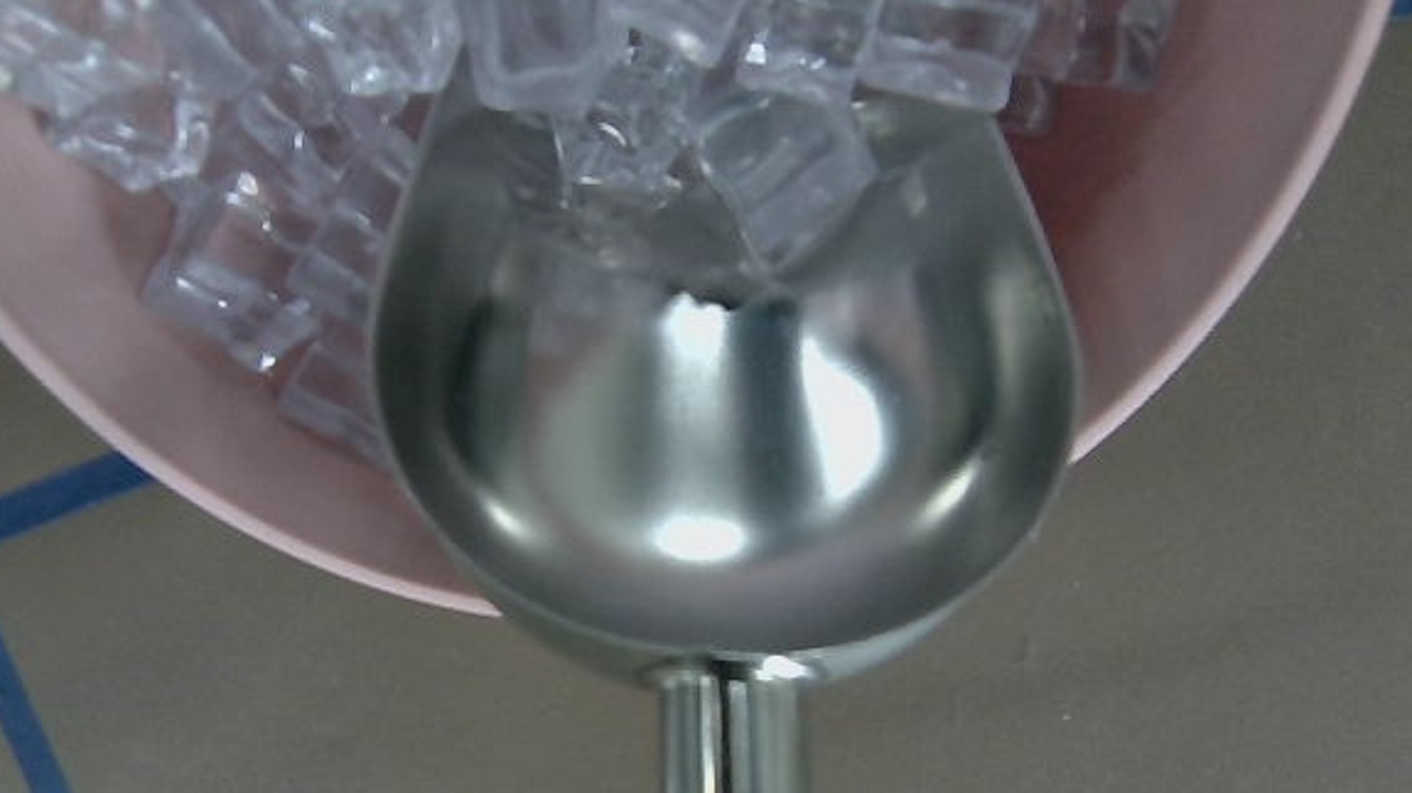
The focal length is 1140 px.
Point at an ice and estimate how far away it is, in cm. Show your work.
Position in the image: (787, 160)
Opposite edges: (724, 201), (853, 121)
Span in pixels = √((853 - 724)² + (201 - 121)²) = 152 px
True span ≈ 2.2 cm
Distance = focal length × true span / span in pixels = 1140 × 2.2 / 152 = 16.5 cm
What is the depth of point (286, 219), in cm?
19.5
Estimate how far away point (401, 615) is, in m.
0.268
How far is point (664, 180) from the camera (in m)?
0.156
